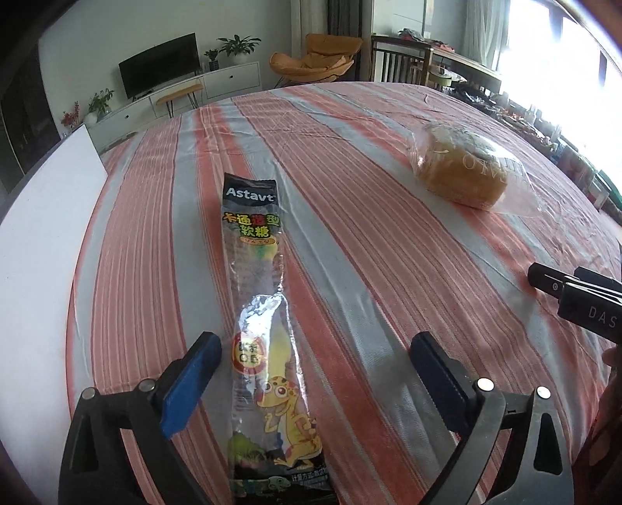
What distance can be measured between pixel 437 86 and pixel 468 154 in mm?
2017

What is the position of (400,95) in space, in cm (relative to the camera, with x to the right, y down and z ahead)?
(19.2, -38.4, 40.8)

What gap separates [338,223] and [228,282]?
0.273 ft

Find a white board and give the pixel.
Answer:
[42,241]

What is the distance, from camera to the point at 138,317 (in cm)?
12.2

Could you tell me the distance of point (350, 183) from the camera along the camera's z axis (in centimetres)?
19.2

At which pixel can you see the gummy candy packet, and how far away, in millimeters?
(260,330), 102 millimeters

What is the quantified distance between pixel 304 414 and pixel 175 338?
84mm

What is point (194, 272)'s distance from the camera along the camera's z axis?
0.465ft

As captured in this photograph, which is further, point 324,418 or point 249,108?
point 249,108

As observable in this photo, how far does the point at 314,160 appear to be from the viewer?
21.5 centimetres

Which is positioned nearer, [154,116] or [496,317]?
[496,317]

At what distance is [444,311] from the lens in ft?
0.407

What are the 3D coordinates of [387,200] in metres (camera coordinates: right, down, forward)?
(0.058, -0.053, 0.179)

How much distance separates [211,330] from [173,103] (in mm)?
2733

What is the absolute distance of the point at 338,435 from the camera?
0.089 meters

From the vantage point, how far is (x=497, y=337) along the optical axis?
110 mm

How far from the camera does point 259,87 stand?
80.59 inches

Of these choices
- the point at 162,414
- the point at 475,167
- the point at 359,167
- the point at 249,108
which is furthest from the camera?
the point at 249,108
